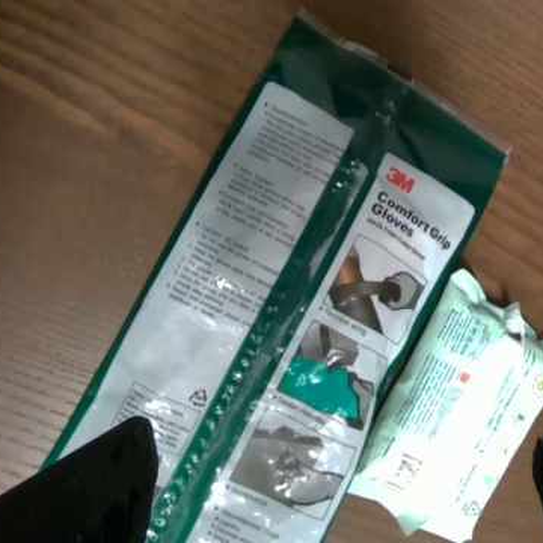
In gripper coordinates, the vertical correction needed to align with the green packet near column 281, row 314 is 5.1 centimetres down.
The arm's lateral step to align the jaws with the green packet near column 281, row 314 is 2.9 centimetres to the left.
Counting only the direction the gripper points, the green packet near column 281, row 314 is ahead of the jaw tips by 13.5 centimetres.
